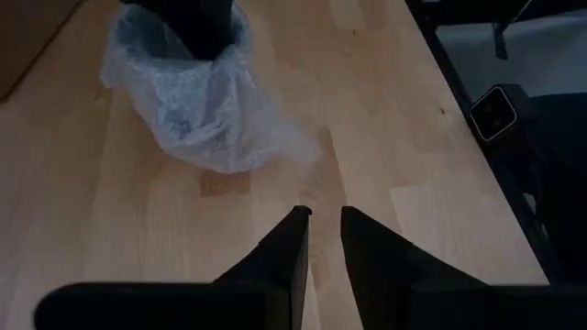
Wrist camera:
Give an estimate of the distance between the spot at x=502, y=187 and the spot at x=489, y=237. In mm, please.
approx. 60 mm
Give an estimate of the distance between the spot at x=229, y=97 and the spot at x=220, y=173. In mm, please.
approx. 86 mm
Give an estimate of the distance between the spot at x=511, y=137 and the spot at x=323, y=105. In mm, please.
approx. 186 mm
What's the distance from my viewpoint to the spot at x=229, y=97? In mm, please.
approx. 207 mm
